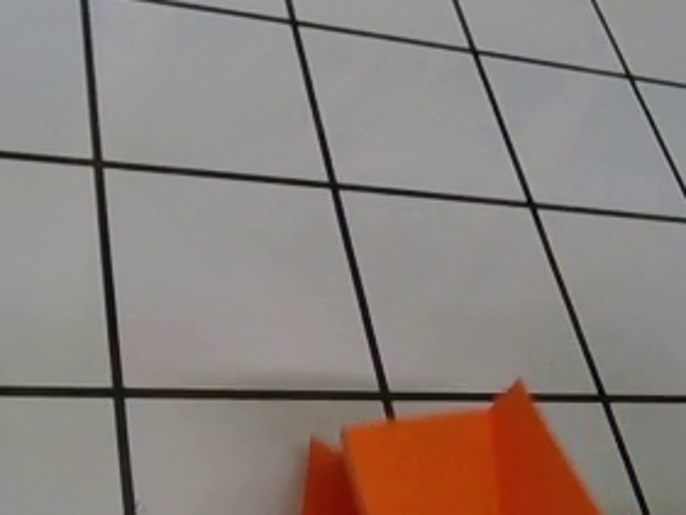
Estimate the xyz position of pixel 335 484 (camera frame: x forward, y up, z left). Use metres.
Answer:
(0.320, -0.076, 0.003)

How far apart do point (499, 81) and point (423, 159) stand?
0.084 metres

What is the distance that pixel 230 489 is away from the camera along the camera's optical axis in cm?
31.0

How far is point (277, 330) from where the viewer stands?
1.165 ft

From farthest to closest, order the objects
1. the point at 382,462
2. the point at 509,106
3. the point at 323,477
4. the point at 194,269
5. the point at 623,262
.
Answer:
the point at 509,106 > the point at 623,262 > the point at 194,269 > the point at 323,477 > the point at 382,462

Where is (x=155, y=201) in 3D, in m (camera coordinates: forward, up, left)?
(0.370, 0.021, 0.073)

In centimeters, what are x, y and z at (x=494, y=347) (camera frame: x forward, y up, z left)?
(39.2, -3.7, -6.0)

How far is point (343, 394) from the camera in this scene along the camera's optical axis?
0.350m

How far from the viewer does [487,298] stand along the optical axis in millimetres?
407

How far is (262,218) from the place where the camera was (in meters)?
0.386

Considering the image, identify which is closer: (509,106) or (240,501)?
(240,501)

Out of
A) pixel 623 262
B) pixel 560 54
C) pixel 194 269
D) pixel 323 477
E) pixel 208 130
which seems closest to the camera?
pixel 323 477

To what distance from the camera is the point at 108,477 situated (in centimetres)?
29.6

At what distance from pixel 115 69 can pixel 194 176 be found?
6.1 centimetres

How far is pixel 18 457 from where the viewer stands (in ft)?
0.946

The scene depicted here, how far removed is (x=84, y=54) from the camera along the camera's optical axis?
40.2 cm

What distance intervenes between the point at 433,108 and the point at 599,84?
11.8 centimetres

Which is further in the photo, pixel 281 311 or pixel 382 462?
pixel 281 311

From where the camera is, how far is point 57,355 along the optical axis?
1.032 ft

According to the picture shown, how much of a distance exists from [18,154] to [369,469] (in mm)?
180

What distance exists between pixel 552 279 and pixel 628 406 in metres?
0.064

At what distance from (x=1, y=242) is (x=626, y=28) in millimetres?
397

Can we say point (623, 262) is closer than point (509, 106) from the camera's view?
Yes
